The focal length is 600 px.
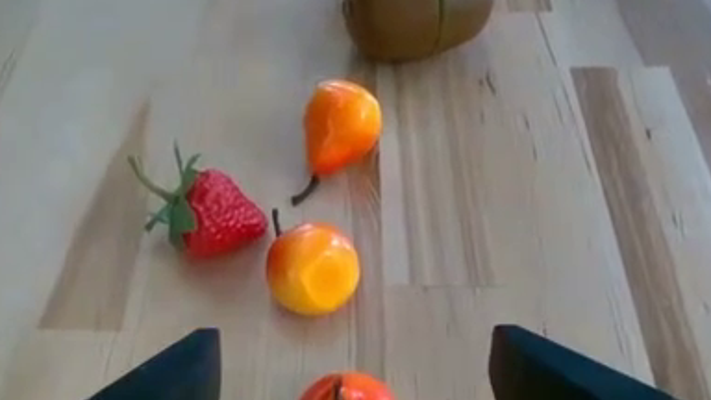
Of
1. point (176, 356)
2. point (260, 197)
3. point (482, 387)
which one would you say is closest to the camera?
point (176, 356)

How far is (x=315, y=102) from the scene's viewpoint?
0.237 meters

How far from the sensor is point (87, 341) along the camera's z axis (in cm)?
20.4

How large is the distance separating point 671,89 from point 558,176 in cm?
7.5

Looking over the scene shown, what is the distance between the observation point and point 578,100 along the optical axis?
27.5 cm

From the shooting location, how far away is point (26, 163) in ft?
0.823

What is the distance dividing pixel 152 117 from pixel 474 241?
15.1 cm

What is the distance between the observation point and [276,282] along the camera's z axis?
196mm

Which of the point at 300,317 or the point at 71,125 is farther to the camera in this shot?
the point at 71,125

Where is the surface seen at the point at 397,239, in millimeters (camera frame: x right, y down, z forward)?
(15, 16, 231)

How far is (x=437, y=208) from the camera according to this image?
240mm

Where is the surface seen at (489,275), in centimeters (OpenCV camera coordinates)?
(4.9, 2.8, 22.3)

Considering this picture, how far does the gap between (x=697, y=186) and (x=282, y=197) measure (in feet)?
0.540

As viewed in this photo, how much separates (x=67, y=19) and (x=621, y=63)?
0.898 ft

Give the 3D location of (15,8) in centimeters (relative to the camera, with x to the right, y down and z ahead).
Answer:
(-18.2, -10.3, 31.3)

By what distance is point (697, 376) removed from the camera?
7.91 inches

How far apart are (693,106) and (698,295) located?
94mm

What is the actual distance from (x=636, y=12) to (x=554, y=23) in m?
0.041

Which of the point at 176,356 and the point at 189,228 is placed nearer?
the point at 176,356

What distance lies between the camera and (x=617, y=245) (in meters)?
0.230

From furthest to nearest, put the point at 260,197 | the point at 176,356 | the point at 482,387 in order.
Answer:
the point at 260,197
the point at 482,387
the point at 176,356

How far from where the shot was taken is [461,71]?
0.934 ft

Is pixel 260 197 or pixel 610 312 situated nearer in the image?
pixel 610 312
